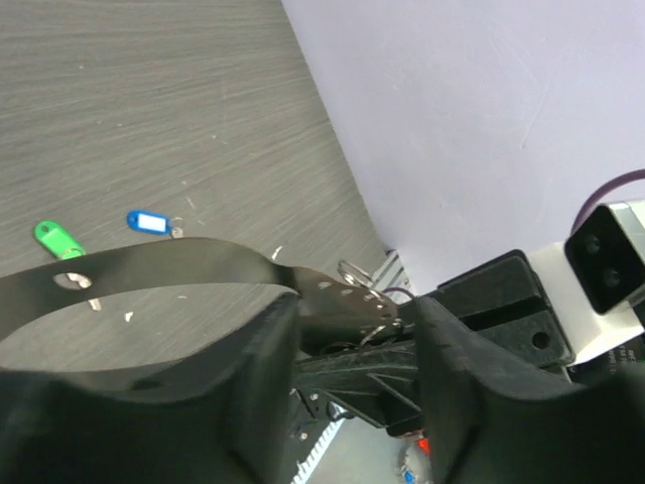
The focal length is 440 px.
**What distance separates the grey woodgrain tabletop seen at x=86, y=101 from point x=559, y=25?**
around 63.3cm

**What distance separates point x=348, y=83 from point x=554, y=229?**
around 45.7cm

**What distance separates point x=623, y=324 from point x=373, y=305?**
around 12.5cm

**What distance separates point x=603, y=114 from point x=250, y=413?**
around 73.6cm

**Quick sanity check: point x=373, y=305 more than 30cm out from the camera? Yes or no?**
no

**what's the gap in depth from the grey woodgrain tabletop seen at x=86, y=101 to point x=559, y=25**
around 14.4cm

